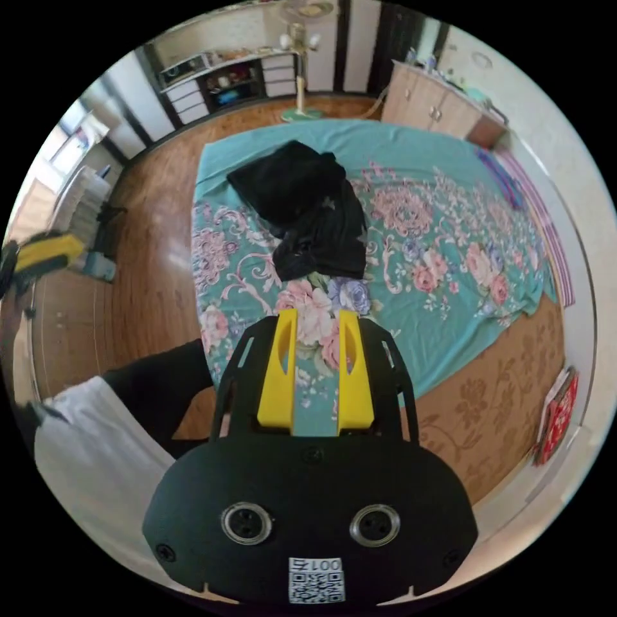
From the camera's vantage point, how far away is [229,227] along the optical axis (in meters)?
0.461

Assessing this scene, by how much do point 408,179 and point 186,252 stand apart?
1.417m

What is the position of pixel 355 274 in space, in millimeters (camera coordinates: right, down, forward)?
(114, -99, 424)

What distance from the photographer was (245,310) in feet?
1.408

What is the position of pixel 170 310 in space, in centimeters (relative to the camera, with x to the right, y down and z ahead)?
(-98.6, -3.0, 106.8)

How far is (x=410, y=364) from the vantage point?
41.6 centimetres

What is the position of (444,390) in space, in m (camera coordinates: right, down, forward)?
(0.394, 0.219, 0.408)

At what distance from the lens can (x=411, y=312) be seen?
0.430 m

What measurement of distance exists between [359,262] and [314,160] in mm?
338

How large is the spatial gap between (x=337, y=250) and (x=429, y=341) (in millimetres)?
343

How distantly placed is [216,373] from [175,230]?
1404 mm

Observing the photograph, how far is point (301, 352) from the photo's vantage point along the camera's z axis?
41.9 centimetres

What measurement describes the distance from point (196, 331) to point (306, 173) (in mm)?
1094

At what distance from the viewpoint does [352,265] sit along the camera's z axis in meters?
0.421

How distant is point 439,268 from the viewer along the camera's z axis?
1.448 ft

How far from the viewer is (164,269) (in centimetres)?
110.1

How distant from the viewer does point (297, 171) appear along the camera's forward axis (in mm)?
404

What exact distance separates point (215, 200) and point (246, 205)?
0.124m
